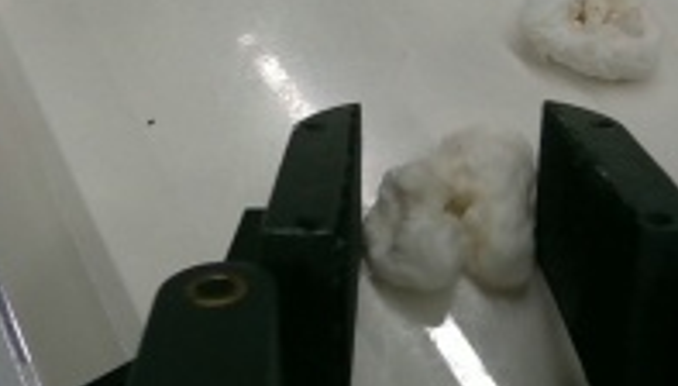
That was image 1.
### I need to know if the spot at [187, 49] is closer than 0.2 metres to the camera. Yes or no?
Yes.

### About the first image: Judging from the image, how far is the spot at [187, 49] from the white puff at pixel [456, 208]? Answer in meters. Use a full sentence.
The straight-line distance between the spot at [187, 49] and the white puff at pixel [456, 208] is 0.062 metres.

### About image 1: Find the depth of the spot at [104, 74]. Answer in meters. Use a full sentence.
The distance from the camera to the spot at [104, 74] is 0.131 metres.

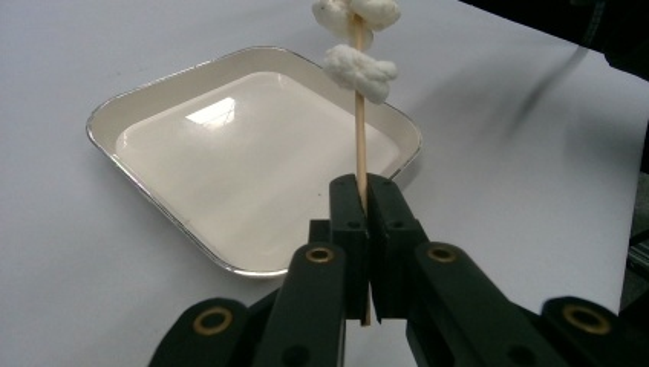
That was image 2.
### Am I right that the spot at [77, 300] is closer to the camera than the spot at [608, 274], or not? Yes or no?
Yes.

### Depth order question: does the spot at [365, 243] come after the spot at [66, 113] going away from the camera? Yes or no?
No.

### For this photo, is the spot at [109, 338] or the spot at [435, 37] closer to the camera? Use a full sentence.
Between the spot at [109, 338] and the spot at [435, 37], the lens is nearest to the spot at [109, 338].

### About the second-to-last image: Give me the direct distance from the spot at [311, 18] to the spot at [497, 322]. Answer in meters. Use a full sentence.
The vector from the spot at [311, 18] to the spot at [497, 322] has a length of 0.063 metres.

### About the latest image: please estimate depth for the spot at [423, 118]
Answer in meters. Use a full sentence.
The distance between the lens and the spot at [423, 118] is 0.251 metres.

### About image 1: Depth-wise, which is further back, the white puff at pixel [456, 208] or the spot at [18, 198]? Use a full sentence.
As for the white puff at pixel [456, 208] and the spot at [18, 198], the farther away is the spot at [18, 198].

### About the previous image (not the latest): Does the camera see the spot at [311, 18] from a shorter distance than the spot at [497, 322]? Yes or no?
No.

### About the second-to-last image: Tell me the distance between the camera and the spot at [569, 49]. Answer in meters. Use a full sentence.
Measured from the camera, the spot at [569, 49] is 0.119 metres away.

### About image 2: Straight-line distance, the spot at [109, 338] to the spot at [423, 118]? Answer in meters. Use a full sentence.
The spot at [109, 338] and the spot at [423, 118] sit about 0.229 metres from each other.

